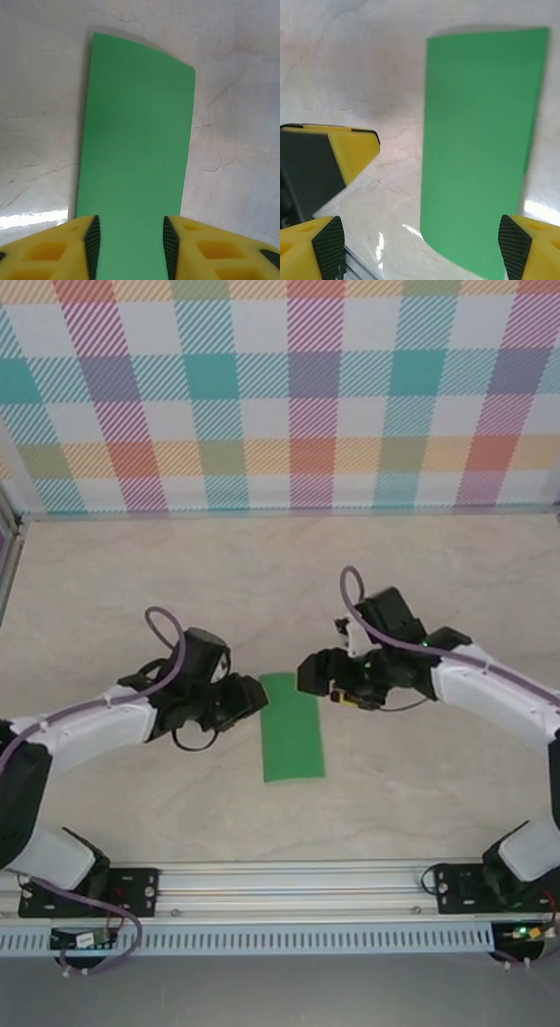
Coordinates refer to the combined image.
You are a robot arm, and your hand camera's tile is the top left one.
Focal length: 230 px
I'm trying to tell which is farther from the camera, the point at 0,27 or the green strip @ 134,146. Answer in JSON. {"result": "green strip @ 134,146"}
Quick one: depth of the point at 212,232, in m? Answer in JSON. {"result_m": 0.075}
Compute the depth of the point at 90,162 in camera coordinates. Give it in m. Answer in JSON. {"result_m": 0.141}
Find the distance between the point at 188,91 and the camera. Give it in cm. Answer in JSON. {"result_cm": 19.0}
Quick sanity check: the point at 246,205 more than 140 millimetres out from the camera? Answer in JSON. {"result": true}
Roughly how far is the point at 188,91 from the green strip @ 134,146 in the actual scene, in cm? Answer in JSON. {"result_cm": 6.9}
